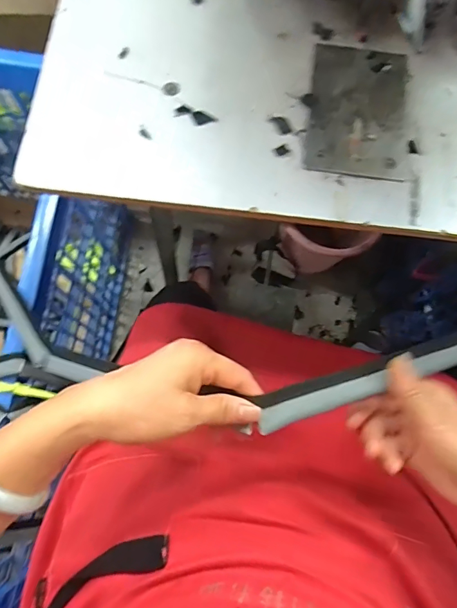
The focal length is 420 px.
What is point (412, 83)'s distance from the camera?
41.3 centimetres

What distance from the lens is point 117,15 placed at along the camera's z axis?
1.380 ft

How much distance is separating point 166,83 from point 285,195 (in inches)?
6.26

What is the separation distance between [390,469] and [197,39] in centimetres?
43.7

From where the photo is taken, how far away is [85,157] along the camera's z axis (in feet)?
1.247

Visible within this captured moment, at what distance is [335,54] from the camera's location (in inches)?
16.35

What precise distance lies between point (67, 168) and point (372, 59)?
31.3 cm

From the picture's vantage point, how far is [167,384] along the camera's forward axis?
284mm

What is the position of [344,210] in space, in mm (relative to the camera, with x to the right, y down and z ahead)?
(103, -83, 376)

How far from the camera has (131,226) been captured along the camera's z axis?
1.079 meters

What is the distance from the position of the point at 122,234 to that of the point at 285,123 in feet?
2.426

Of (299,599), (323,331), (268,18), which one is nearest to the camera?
(299,599)

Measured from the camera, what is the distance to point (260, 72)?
1.350 feet

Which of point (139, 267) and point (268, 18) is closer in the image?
point (268, 18)

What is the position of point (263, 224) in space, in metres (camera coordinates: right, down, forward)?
(0.092, -0.208, 1.108)

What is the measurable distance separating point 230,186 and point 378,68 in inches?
7.57

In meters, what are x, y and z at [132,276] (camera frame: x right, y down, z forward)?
(-0.241, -0.068, 1.062)

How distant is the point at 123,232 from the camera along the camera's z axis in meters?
1.067

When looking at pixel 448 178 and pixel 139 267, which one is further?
pixel 139 267

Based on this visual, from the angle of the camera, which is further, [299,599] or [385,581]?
[385,581]

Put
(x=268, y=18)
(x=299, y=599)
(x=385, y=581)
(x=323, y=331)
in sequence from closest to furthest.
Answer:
1. (x=299, y=599)
2. (x=385, y=581)
3. (x=268, y=18)
4. (x=323, y=331)

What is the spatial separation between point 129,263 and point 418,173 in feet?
2.621

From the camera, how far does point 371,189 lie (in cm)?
38.4
